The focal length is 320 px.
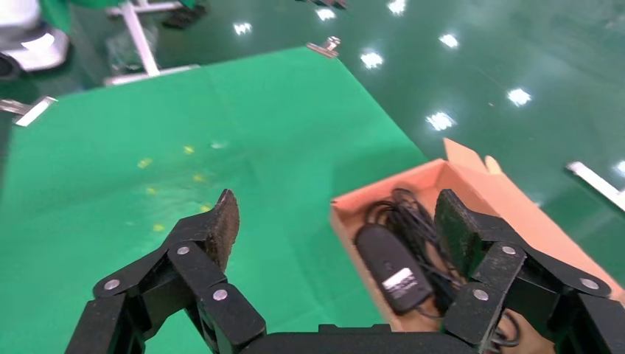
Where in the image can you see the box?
[483, 184]

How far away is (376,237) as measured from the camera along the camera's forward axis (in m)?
0.387

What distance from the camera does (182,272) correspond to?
9.1 centimetres

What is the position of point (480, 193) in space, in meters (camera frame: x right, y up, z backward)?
(0.216, -0.017, -0.416)

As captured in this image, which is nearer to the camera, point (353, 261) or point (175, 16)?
point (353, 261)

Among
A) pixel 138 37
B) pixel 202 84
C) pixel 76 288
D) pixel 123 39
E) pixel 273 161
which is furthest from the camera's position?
pixel 123 39

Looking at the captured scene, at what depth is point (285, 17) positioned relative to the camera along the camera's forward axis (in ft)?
7.815

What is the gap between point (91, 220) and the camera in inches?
16.61

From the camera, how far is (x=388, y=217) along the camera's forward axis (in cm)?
43.5

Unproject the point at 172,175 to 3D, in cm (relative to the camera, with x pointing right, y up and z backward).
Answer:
(-21.1, 0.7, -47.6)

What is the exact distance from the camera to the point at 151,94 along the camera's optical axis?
23.51 inches

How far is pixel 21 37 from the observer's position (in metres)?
1.764

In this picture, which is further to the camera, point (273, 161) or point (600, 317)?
point (273, 161)

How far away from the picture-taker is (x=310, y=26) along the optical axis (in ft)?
7.499

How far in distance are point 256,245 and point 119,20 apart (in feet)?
8.974

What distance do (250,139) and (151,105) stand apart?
8.11 inches

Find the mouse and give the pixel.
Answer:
[392, 268]

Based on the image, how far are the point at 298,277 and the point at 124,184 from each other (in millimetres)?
289

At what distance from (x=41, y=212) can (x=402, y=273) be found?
47.4cm
